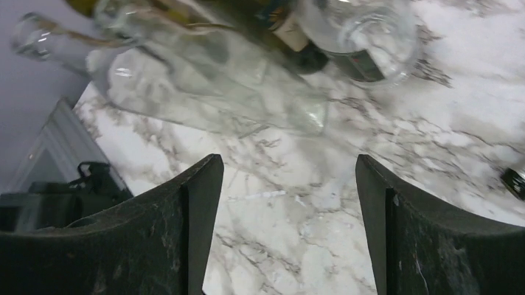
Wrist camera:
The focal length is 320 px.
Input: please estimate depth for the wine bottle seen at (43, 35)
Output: 206 millimeters.
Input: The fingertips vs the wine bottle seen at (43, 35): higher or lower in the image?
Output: Lower.
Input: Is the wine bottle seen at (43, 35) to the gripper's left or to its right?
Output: Left.
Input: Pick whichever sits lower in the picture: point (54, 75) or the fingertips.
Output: The fingertips.
